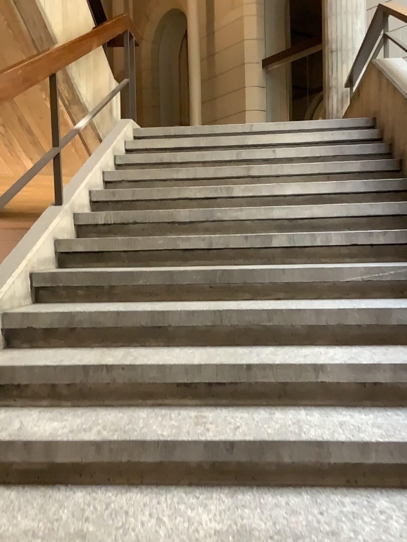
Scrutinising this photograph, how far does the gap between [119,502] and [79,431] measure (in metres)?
0.26

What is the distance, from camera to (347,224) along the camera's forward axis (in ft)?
10.6

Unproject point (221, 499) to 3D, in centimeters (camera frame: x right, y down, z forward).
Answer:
(5, 63, 168)

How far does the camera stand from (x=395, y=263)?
2722 millimetres

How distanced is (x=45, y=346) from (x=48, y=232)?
32.0 inches

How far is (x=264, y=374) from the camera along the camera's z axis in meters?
2.08

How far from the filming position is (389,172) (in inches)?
151

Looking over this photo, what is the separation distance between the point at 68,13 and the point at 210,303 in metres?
2.31

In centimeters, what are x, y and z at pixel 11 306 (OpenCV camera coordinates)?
(-81, 15, 259)

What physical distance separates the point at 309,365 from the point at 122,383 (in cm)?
66

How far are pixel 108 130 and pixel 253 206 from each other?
5.42 ft

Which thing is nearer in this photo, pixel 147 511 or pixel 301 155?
pixel 147 511

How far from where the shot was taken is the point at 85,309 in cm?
260

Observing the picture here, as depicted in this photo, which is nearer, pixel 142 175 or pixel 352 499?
pixel 352 499

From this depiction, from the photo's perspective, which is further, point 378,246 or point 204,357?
point 378,246

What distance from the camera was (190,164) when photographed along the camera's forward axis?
13.5 feet

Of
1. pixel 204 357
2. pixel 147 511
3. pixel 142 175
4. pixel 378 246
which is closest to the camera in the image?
pixel 147 511

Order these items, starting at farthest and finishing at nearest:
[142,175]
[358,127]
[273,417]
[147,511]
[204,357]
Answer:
[358,127] → [142,175] → [204,357] → [273,417] → [147,511]

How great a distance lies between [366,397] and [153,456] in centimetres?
77

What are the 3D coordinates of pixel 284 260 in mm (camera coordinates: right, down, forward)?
(384, -48, 2865)

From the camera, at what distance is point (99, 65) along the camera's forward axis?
15.7 feet

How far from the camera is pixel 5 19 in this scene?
366 centimetres

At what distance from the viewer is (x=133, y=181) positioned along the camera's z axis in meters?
3.91
